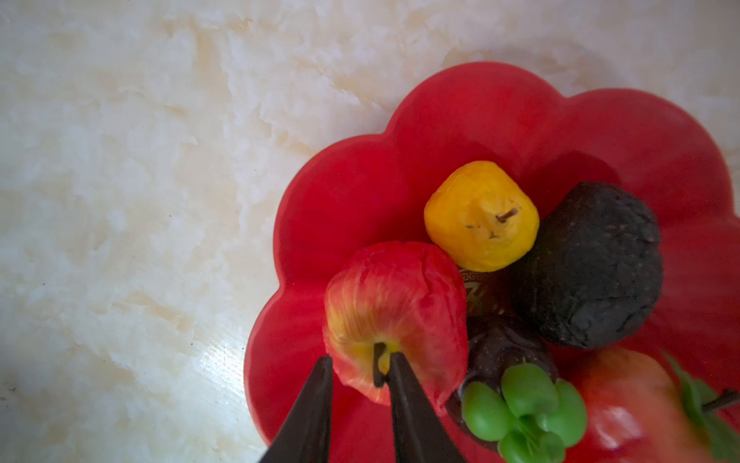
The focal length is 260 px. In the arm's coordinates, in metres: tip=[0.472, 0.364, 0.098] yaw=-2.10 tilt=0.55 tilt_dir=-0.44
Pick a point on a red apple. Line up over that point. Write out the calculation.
Red apple: pixel (397, 304)
Spot straight below the gripper: (363, 359)
Offset right in the image: about 0.013 m
Offset up in the image: about 0.021 m
Image right, in the arm's axes = (cos(yaw), sin(yaw)) = (cos(-2.10), sin(-2.10)) = (-0.505, -0.863)
Image up, in the arm's axes = (-sin(yaw), cos(yaw)) = (0.863, -0.505)
Move = offset right * image right + offset up * image up = 0.013 * (-0.505, -0.863) + 0.021 * (0.863, -0.505) = (0.012, -0.022) m
Goal = tip + move = (0.472, 0.364) + (0.012, -0.022) = (0.484, 0.342) m
Length of the move = sqrt(0.012^2 + (-0.022)^2) = 0.025 m
Lined up already (within 0.02 m)? 0.025 >= 0.02, so no
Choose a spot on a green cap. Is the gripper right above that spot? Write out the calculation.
Green cap: pixel (520, 404)
Spot straight below the gripper: (363, 359)
Offset right in the image: about 0.065 m
Offset up in the image: about -0.019 m
Image right, in the arm's axes = (cos(yaw), sin(yaw)) = (cos(-2.10), sin(-2.10)) = (-0.505, -0.863)
Image up, in the arm's axes = (-sin(yaw), cos(yaw)) = (0.863, -0.505)
Move = offset right * image right + offset up * image up = 0.065 * (-0.505, -0.863) + (-0.019) * (0.863, -0.505) = (-0.049, -0.046) m
Goal = tip + move = (0.472, 0.364) + (-0.049, -0.046) = (0.423, 0.318) m
Length of the move = sqrt((-0.049)^2 + (-0.046)^2) = 0.067 m
Lined up (within 0.02 m)? 0.067 >= 0.02, so no
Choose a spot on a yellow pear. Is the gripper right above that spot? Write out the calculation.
Yellow pear: pixel (480, 216)
Spot straight below the gripper: (363, 359)
Offset right in the image: about 0.053 m
Offset up in the image: about 0.055 m
Image right, in the arm's axes = (cos(yaw), sin(yaw)) = (cos(-2.10), sin(-2.10)) = (-0.505, -0.863)
Image up, in the arm's axes = (-sin(yaw), cos(yaw)) = (0.863, -0.505)
Move = offset right * image right + offset up * image up = 0.053 * (-0.505, -0.863) + 0.055 * (0.863, -0.505) = (0.021, -0.074) m
Goal = tip + move = (0.472, 0.364) + (0.021, -0.074) = (0.493, 0.290) m
Length of the move = sqrt(0.021^2 + (-0.074)^2) = 0.077 m
Lined up (within 0.02 m)? 0.077 >= 0.02, so no
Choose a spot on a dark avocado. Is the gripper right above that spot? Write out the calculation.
Dark avocado: pixel (588, 265)
Spot straight below the gripper: (363, 359)
Offset right in the image: about 0.100 m
Offset up in the image: about 0.035 m
Image right, in the arm's axes = (cos(yaw), sin(yaw)) = (cos(-2.10), sin(-2.10)) = (-0.505, -0.863)
Image up, in the arm's axes = (-sin(yaw), cos(yaw)) = (0.863, -0.505)
Move = offset right * image right + offset up * image up = 0.100 * (-0.505, -0.863) + 0.035 * (0.863, -0.505) = (-0.020, -0.104) m
Goal = tip + move = (0.472, 0.364) + (-0.020, -0.104) = (0.452, 0.260) m
Length of the move = sqrt((-0.020)^2 + (-0.104)^2) = 0.106 m
Lined up (within 0.02 m)? 0.106 >= 0.02, so no
